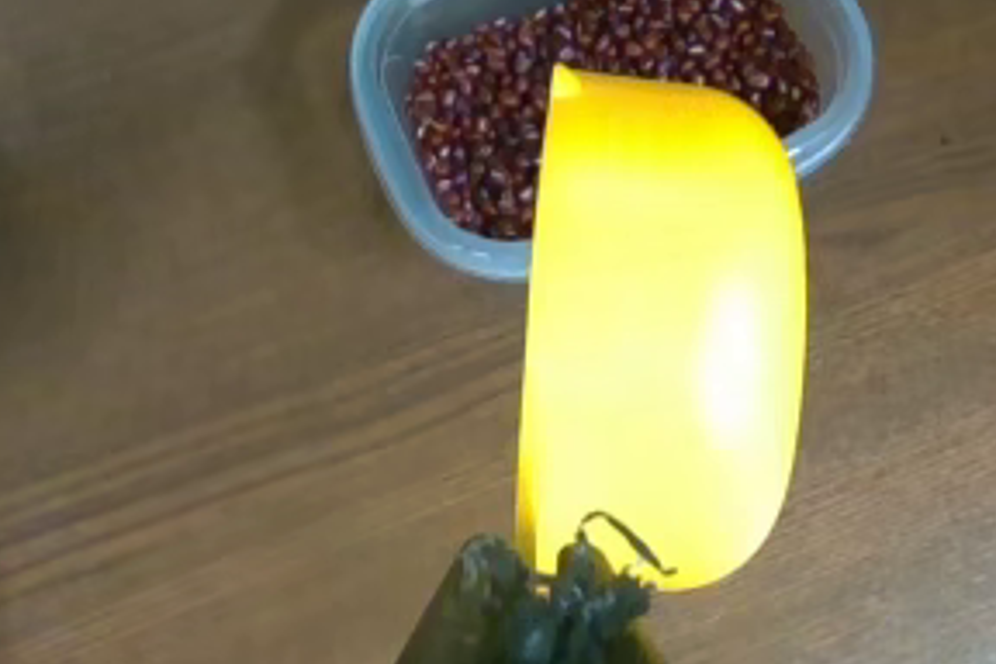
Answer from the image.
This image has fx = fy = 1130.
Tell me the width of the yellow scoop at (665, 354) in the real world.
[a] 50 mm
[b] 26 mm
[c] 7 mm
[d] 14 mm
[b]

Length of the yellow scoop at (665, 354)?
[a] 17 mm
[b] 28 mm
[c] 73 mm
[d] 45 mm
[d]

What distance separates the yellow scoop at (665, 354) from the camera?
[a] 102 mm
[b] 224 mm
[a]

